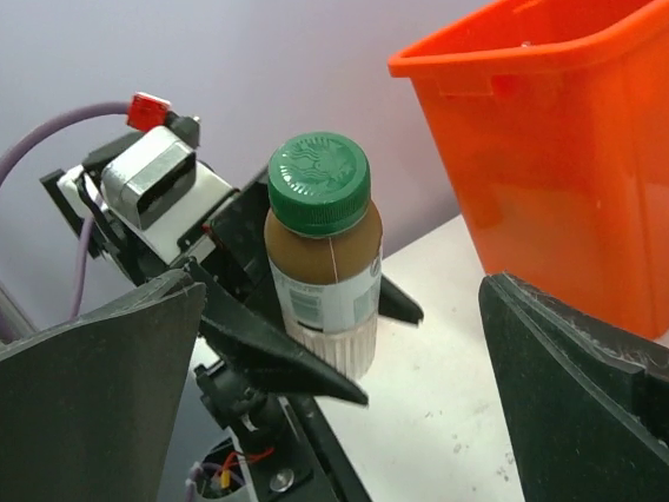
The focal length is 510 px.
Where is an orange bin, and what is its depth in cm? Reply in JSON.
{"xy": [573, 83], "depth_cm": 43.2}
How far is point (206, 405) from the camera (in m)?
0.613
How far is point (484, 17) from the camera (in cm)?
68.5
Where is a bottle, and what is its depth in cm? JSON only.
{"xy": [323, 219], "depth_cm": 19.0}
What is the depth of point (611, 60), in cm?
41.6
